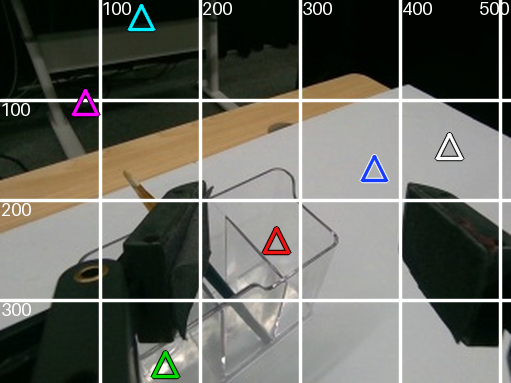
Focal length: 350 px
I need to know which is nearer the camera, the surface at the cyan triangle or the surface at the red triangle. The surface at the red triangle.
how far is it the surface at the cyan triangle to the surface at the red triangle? 164.7 centimeters.
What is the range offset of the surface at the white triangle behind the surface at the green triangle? 28.6 centimeters.
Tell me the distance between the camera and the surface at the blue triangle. 40.0 centimeters.
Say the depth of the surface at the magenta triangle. 176.5 centimeters.
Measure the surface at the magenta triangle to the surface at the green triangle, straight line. 187.4 centimeters.
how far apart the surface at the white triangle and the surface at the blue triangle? 12.6 centimeters.
